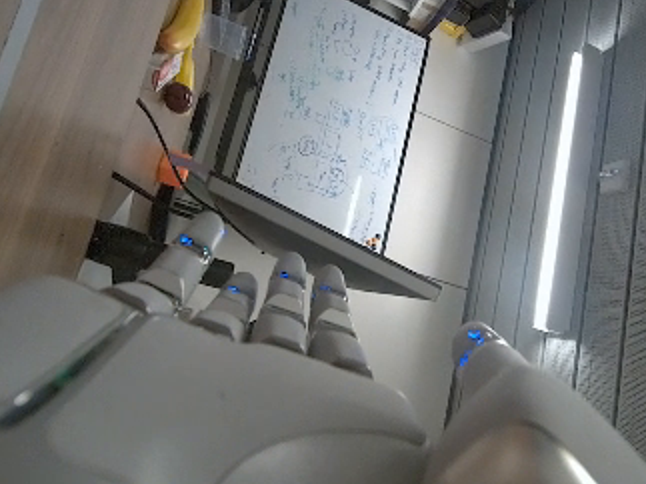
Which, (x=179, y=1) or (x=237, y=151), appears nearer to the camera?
(x=179, y=1)

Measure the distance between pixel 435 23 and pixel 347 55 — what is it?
1.992 feet

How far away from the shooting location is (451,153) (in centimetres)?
262.2

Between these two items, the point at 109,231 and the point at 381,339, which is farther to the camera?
the point at 381,339

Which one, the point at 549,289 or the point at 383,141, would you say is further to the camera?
the point at 383,141

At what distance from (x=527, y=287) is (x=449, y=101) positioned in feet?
3.86

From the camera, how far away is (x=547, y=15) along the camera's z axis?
8.180 feet

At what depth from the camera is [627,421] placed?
4.685 feet

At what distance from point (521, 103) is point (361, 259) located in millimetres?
2330

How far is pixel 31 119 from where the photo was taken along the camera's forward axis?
30.7 cm

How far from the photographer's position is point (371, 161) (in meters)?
2.22

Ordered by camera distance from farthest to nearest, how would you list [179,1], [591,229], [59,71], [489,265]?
[489,265]
[591,229]
[179,1]
[59,71]

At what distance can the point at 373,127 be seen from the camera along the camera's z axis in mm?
2232

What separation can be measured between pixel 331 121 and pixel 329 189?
31.6cm

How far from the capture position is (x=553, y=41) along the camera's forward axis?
7.791ft

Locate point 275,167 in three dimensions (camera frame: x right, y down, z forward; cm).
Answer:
(-21.3, -32.7, 211.0)

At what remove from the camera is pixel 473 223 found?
2.61 metres

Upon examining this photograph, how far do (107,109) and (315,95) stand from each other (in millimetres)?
1832

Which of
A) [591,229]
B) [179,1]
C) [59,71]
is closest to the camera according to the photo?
[59,71]

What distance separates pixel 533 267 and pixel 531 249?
9.2cm

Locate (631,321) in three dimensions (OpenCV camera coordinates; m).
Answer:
(1.122, 0.265, 1.504)

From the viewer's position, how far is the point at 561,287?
1795 millimetres

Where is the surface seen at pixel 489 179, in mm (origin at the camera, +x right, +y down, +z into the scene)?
(1040, -363, 2651)
